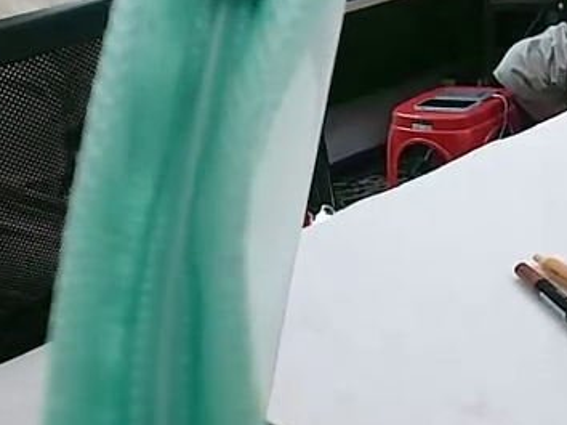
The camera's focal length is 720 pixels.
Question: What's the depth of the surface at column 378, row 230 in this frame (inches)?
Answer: roughly 19.0 in

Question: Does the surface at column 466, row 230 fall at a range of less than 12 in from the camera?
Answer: no

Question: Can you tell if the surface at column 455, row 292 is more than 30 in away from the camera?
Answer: no

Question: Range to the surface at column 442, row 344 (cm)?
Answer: roughly 35.8 cm

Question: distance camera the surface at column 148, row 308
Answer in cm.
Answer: roughly 11.3 cm

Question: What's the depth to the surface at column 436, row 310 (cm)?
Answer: roughly 38.4 cm

